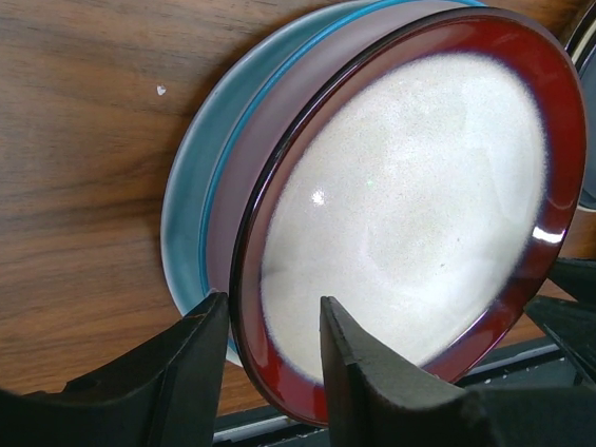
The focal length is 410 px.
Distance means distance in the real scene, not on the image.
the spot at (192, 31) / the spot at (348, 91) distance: 6.7cm
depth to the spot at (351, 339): 9.7cm
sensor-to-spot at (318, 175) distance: 15.5cm
